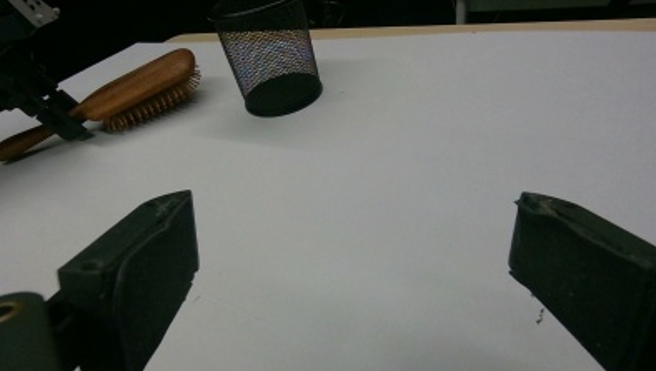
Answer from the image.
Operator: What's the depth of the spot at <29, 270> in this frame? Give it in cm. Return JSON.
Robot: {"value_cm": 24.8}
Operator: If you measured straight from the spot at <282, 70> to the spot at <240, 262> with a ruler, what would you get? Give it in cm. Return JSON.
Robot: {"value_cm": 18.1}
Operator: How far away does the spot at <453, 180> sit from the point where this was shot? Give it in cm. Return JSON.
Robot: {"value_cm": 23.8}
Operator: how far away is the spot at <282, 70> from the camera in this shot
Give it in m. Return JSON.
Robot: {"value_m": 0.322}
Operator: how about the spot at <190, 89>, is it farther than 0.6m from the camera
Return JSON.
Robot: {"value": false}
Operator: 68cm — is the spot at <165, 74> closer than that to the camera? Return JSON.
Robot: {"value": true}
